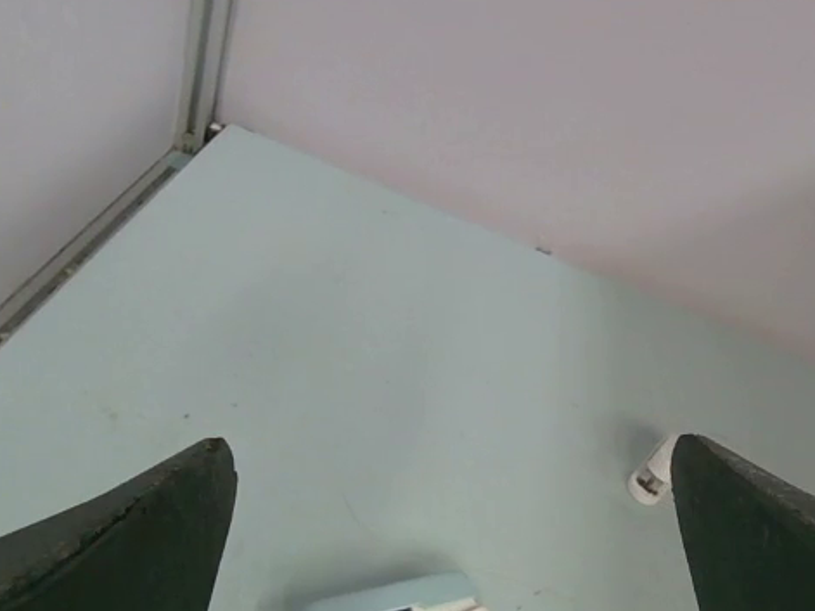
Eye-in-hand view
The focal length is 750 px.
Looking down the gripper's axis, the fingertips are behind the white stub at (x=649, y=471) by 21 cm.
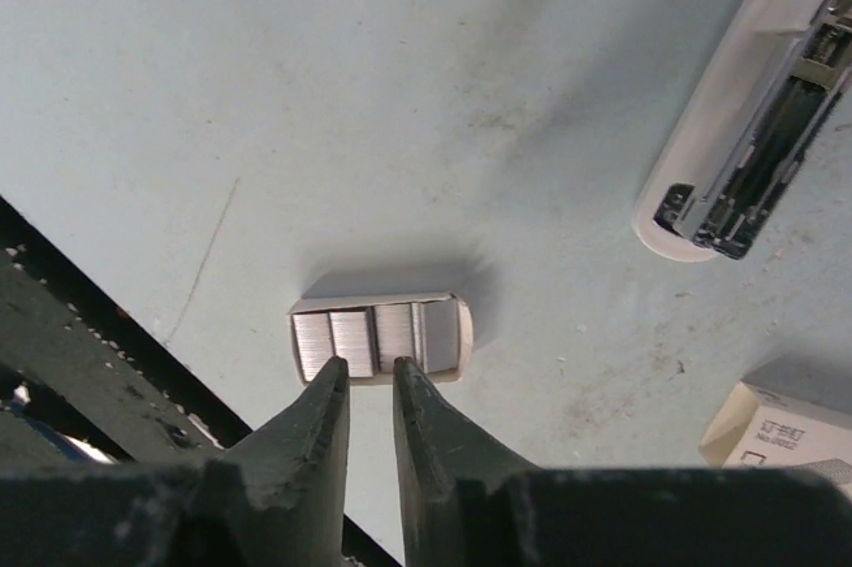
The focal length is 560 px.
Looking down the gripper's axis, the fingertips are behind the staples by 3 cm.
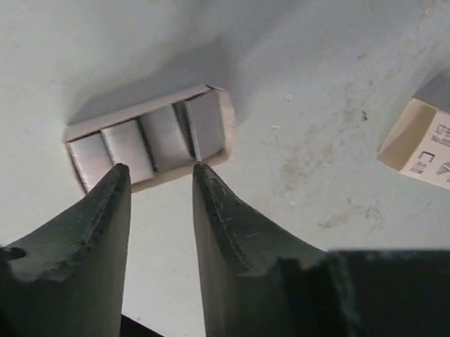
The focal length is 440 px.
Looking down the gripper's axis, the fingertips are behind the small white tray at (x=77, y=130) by 2 cm.
